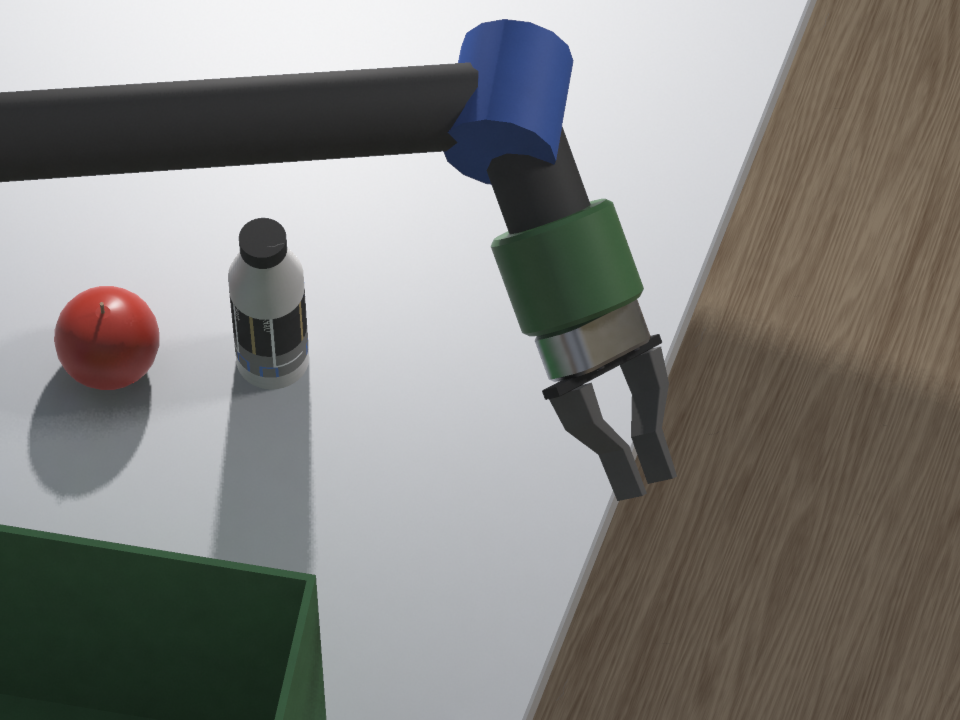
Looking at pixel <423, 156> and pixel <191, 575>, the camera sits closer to pixel <191, 575>.
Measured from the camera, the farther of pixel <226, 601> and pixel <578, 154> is pixel <578, 154>.
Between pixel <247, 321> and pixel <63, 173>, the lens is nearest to pixel <63, 173>.
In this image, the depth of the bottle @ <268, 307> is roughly 2.35m.
